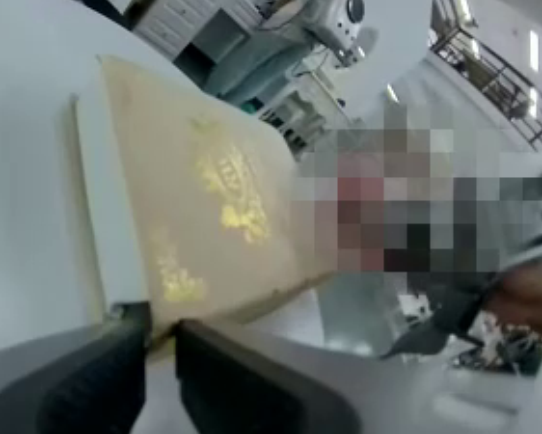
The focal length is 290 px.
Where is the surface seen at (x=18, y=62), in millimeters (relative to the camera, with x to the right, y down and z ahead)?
(-167, -108, 130)

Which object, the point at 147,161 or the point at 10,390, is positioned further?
the point at 147,161

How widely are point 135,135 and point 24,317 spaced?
0.341ft

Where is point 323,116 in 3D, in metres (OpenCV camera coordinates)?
(0.672, -1.190, 3.568)

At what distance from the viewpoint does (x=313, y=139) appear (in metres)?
4.047

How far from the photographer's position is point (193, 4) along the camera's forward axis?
5.729ft

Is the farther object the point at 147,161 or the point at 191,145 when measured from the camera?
the point at 191,145

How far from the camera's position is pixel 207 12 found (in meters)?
1.835

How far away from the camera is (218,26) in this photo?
2.477 m

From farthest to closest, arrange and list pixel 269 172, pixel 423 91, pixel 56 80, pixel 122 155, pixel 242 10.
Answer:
pixel 423 91 → pixel 242 10 → pixel 269 172 → pixel 56 80 → pixel 122 155

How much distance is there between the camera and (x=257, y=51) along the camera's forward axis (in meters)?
2.380

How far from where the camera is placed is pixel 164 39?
6.195 ft

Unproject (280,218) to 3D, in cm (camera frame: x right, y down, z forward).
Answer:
(0.7, 0.1, 22.6)

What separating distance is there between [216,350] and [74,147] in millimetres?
149

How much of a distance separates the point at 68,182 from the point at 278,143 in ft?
0.681

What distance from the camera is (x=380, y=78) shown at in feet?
12.532

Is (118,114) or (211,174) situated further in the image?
(211,174)

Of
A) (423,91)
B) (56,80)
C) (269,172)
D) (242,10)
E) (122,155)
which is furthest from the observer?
(423,91)

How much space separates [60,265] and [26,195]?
0.137ft

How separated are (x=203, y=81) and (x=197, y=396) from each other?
2.932 meters

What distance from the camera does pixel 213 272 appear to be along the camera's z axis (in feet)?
0.483

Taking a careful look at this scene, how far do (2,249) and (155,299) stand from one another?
74 millimetres

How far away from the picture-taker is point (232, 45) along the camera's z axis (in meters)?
2.711
